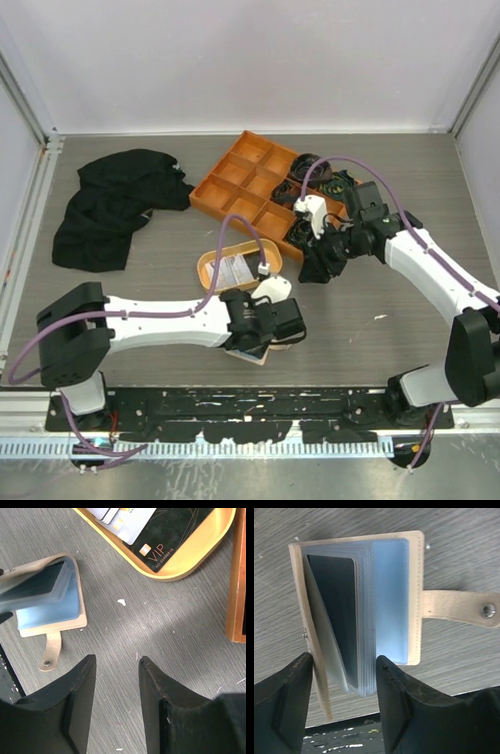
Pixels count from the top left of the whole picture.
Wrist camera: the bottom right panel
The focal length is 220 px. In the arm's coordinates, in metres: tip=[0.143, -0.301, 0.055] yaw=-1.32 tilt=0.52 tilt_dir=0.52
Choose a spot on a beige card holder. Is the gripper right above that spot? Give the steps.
Beige card holder: pixel (413, 600)
Going straight down, the gripper lands at: (343, 658)
Gap right in the picture: about 0.047 m
Gap up in the picture: about 0.033 m
Picture right, in the arm's axes = (cos(yaw), sin(yaw)) = (cos(-1.32), sin(-1.32)) = (0.248, -0.969)
Picture up, in the arm's axes = (-sin(yaw), cos(yaw)) = (0.969, 0.248)
Move = gap right * picture right + gap up * picture up = 0.047 * (0.248, -0.969) + 0.033 * (0.969, 0.248) = (0.044, -0.037) m
New position = tip + move = (0.143, -0.301) + (0.044, -0.037) = (0.187, -0.338) m
Length of the move = sqrt(0.044^2 + (-0.037)^2) = 0.057 m
Lined up (within 0.02 m)? 0.057 >= 0.02, so no
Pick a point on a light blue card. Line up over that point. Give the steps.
Light blue card: pixel (392, 600)
Going straight down, the gripper lands at: (343, 658)
Gap right in the picture: about 0.031 m
Gap up in the picture: about 0.034 m
Picture right, in the arm's axes = (cos(yaw), sin(yaw)) = (cos(-1.32), sin(-1.32)) = (0.248, -0.969)
Picture up, in the arm's axes = (-sin(yaw), cos(yaw)) = (0.969, 0.248)
Move = gap right * picture right + gap up * picture up = 0.031 * (0.248, -0.969) + 0.034 * (0.969, 0.248) = (0.041, -0.022) m
New position = tip + move = (0.143, -0.301) + (0.041, -0.022) = (0.184, -0.323) m
Length of the move = sqrt(0.041^2 + (-0.022)^2) = 0.047 m
Lined up to begin with (within 0.02 m)? 0.047 >= 0.02, so no
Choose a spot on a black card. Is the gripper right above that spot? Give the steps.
Black card: pixel (334, 606)
Going straight down, the gripper lands at: (343, 658)
Gap right in the picture: about -0.004 m
Gap up in the picture: about 0.037 m
Picture right, in the arm's axes = (cos(yaw), sin(yaw)) = (cos(-1.32), sin(-1.32)) = (0.248, -0.969)
Picture up, in the arm's axes = (-sin(yaw), cos(yaw)) = (0.969, 0.248)
Move = gap right * picture right + gap up * picture up = -0.004 * (0.248, -0.969) + 0.037 * (0.969, 0.248) = (0.035, 0.013) m
New position = tip + move = (0.143, -0.301) + (0.035, 0.013) = (0.178, -0.288) m
Length of the move = sqrt(0.035^2 + 0.013^2) = 0.037 m
Lined up (within 0.02 m)? 0.037 >= 0.02, so no
